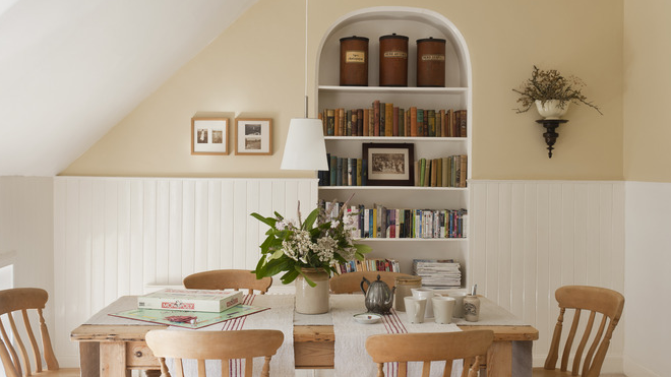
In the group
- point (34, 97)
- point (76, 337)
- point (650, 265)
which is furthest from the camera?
point (650, 265)

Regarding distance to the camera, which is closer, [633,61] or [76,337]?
[76,337]

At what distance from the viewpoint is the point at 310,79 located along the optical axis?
14.2 feet

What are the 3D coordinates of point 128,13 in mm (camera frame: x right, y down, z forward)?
(-995, -841, 3005)

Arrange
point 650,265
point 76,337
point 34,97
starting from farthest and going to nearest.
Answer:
point 650,265, point 34,97, point 76,337

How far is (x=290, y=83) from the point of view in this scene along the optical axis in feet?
14.3

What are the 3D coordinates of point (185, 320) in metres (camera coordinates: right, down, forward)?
(-0.59, 0.52, 2.49)

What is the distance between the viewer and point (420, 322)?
253cm

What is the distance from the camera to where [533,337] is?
241cm

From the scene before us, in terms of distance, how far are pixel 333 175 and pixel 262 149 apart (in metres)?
0.54

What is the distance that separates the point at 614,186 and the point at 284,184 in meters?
2.29

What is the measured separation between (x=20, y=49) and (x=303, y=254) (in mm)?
1376

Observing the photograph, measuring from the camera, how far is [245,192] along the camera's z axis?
4324 millimetres

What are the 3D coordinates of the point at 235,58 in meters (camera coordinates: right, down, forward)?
(-0.69, -0.90, 4.35)

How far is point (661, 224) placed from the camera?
4017 mm

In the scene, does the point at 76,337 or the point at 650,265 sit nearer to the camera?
the point at 76,337

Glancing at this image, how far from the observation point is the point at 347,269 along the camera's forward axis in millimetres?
4435

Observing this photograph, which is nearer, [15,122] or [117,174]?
[15,122]

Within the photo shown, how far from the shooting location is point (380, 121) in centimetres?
451

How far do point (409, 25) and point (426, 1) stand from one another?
14.3 inches

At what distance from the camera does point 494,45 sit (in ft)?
14.5

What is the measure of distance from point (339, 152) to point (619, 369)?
2.49 meters

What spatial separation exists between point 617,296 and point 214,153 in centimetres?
267
